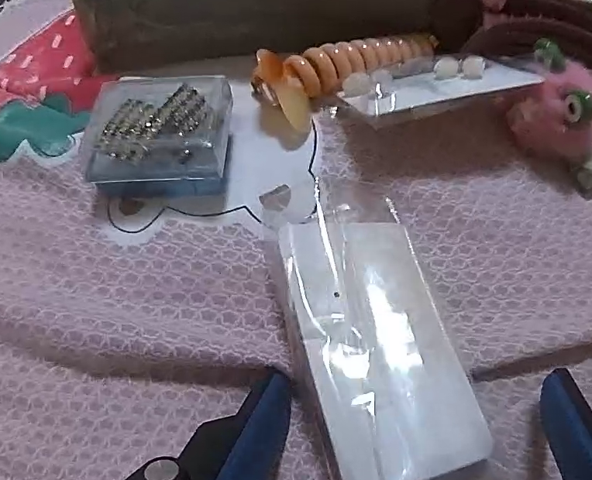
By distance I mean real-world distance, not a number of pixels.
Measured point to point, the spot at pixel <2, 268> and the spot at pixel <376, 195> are 0.12 meters apart.
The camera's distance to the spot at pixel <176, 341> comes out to 0.12 meters.
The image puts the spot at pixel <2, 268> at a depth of 0.13 meters.
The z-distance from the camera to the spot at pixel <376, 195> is 0.14 meters.
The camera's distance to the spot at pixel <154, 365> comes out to 0.12 meters.
